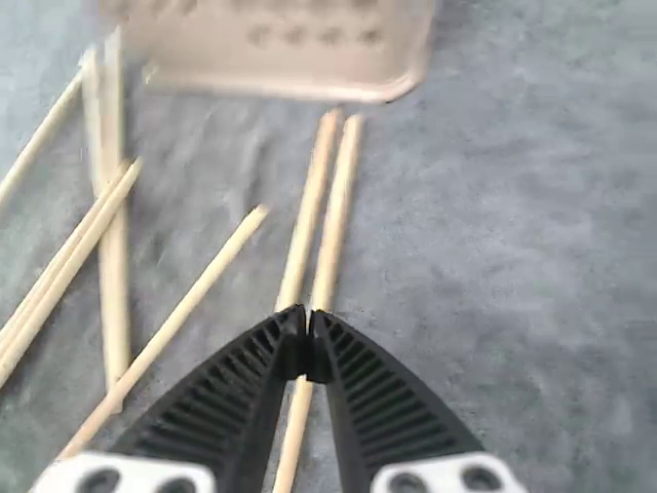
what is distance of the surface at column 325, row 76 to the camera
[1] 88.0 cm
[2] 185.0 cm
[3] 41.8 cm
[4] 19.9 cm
4
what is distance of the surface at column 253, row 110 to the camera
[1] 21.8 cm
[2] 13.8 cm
1
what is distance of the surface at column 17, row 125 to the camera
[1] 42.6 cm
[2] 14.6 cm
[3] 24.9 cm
3
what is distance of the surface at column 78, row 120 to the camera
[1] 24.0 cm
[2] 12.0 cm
1
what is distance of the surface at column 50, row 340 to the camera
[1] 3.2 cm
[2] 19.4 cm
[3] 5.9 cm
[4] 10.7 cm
2
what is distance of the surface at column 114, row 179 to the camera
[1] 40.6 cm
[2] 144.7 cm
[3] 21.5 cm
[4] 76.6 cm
3
